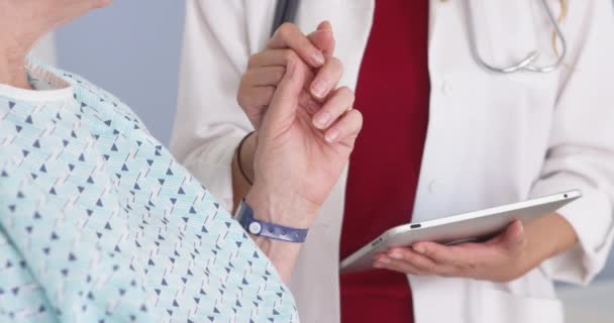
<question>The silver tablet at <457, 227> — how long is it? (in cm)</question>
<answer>22.8 centimetres.</answer>
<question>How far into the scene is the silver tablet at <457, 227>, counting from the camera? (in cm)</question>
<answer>122.8 centimetres.</answer>
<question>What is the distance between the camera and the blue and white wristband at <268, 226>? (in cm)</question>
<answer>117.0 centimetres.</answer>
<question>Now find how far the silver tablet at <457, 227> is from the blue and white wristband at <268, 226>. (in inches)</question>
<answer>7.2 inches.</answer>
